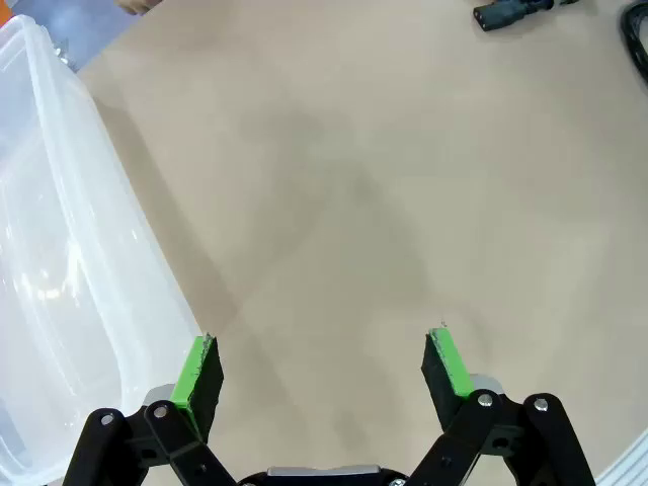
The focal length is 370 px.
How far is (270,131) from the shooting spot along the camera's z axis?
0.852ft

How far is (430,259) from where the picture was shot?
238mm

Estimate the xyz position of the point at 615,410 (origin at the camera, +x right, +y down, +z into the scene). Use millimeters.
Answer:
(236, 131, 208)

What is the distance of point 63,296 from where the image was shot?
26.2cm

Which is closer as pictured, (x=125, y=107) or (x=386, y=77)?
(x=386, y=77)

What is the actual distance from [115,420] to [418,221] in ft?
0.690

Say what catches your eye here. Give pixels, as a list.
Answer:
- clear plastic bin (61,254)

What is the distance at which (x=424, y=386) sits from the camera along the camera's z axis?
0.230 metres

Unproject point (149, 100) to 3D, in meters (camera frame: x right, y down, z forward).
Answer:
(-0.151, -0.129, 0.277)

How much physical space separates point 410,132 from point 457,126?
0.036 meters

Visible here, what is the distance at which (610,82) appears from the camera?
0.232m

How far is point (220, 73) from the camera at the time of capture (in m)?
0.271

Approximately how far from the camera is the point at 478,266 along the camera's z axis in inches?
9.21

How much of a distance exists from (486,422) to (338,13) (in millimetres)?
305

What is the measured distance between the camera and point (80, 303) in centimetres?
25.9

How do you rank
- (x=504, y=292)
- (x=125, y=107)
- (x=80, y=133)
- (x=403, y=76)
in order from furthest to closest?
(x=125, y=107)
(x=403, y=76)
(x=504, y=292)
(x=80, y=133)

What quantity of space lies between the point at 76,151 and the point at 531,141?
0.304m

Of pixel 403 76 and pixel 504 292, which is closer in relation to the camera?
pixel 504 292
